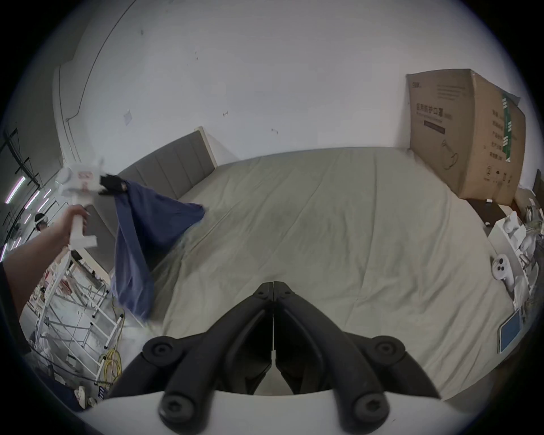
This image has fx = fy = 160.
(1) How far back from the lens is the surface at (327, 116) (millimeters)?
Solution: 847
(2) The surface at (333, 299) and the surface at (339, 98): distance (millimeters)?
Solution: 1044
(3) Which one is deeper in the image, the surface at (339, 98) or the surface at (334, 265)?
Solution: surface at (339, 98)
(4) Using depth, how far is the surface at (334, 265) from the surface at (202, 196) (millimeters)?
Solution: 761
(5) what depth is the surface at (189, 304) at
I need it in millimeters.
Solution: 331
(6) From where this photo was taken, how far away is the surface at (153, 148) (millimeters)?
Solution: 1413
